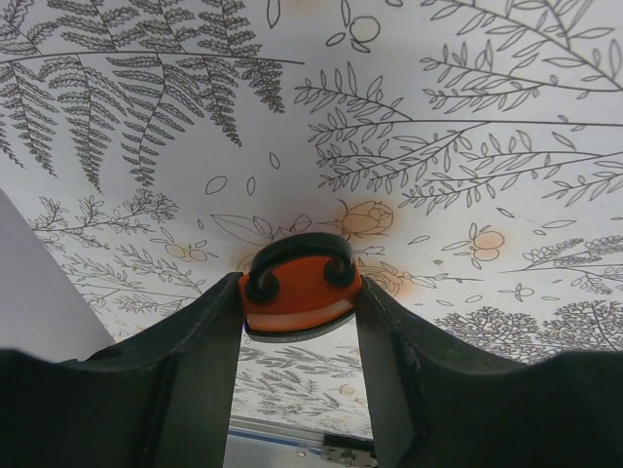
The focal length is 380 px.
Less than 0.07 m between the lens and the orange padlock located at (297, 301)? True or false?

False.

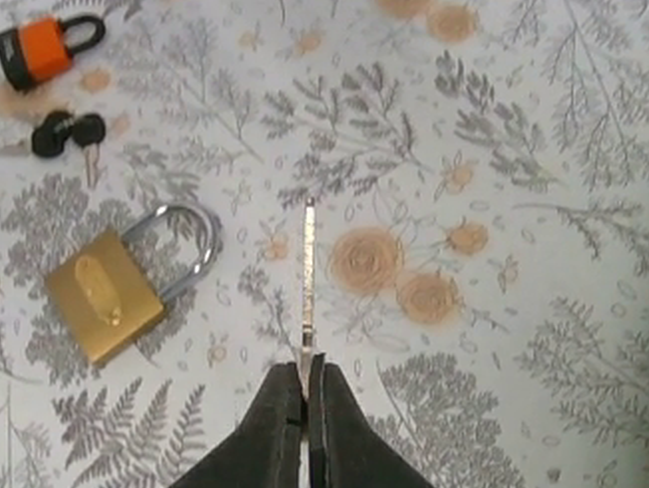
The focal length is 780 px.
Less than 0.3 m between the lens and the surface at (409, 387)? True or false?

False.

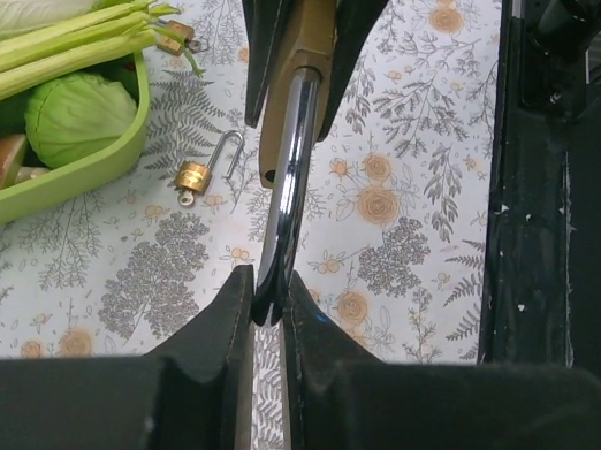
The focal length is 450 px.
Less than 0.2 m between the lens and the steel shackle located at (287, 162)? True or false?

True.

